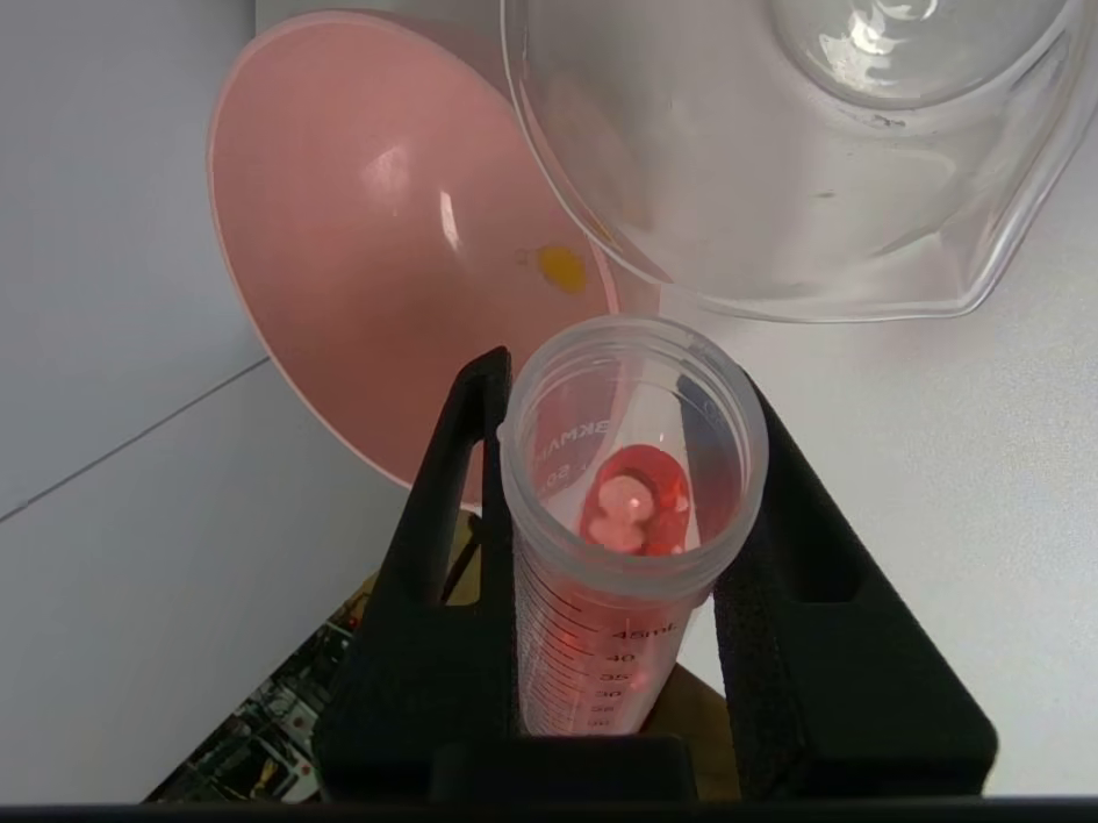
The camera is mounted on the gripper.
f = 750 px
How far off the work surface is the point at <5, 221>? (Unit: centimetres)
11.3
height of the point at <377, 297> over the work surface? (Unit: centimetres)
4.0
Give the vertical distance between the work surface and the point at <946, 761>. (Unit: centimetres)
16.8
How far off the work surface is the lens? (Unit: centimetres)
21.3
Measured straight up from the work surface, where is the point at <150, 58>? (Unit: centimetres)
5.0
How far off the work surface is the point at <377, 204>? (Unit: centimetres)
3.1
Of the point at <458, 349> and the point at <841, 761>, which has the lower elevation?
point at <458, 349>
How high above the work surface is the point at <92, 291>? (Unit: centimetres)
8.9
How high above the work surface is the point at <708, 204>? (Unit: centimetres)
0.0
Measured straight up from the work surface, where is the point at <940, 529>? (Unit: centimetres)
0.0
